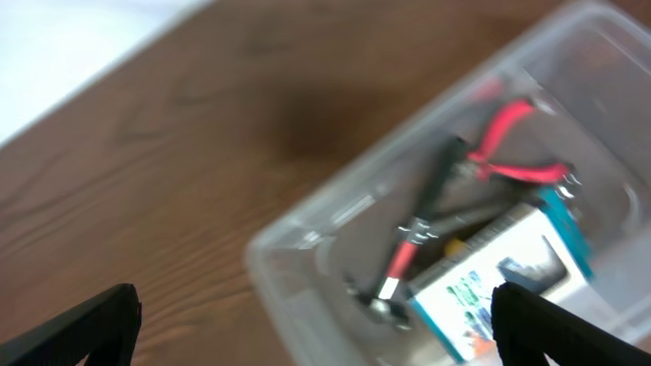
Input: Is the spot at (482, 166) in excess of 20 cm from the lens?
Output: yes
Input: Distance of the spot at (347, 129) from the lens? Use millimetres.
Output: 354 mm
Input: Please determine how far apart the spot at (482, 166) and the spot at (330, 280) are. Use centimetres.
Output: 18.5 cm
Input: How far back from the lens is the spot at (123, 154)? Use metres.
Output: 0.409 m
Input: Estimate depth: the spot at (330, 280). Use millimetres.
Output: 329 mm
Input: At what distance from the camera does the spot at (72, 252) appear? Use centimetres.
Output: 39.9 cm
